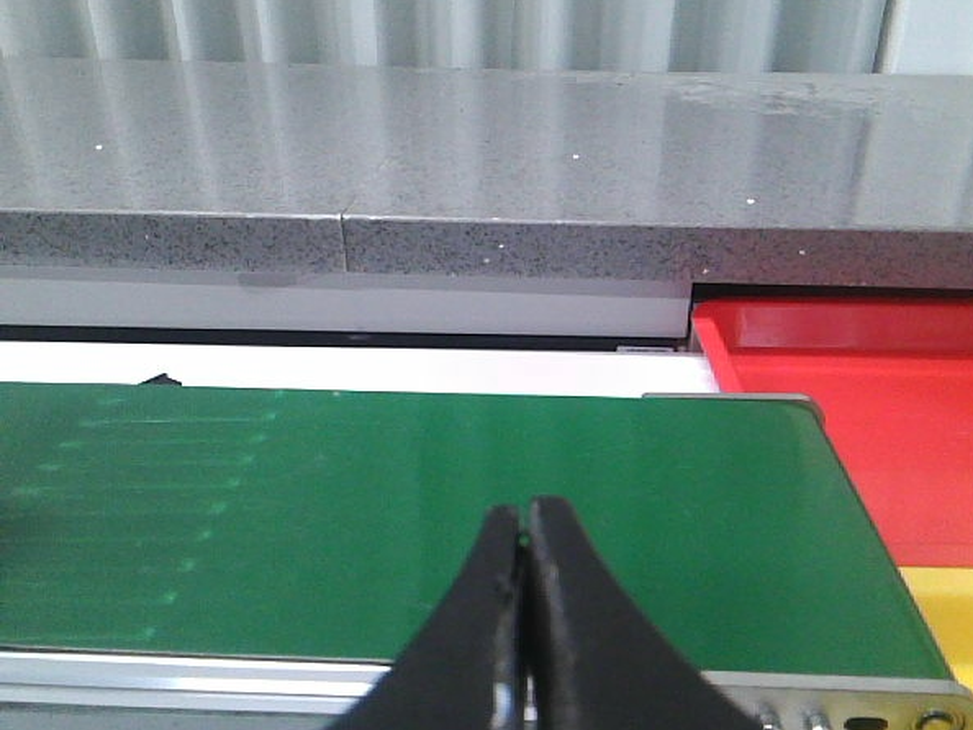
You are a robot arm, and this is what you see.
Robot hand: nearer to the belt located at [330, 495] or to the red tray located at [901, 414]?
belt

